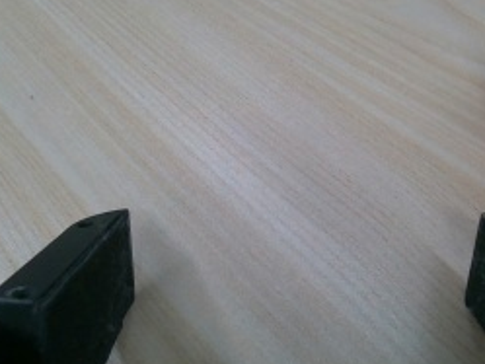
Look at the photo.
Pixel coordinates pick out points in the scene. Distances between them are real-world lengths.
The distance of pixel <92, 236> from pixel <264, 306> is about 46 millimetres.
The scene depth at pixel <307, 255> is 107 millimetres.
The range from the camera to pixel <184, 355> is 95 millimetres.
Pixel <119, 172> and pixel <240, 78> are 49 millimetres apart.
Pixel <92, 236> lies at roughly 73 millimetres from the camera.
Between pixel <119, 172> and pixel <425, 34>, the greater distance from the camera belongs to pixel <425, 34>.
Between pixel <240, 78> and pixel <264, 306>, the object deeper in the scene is pixel <240, 78>.
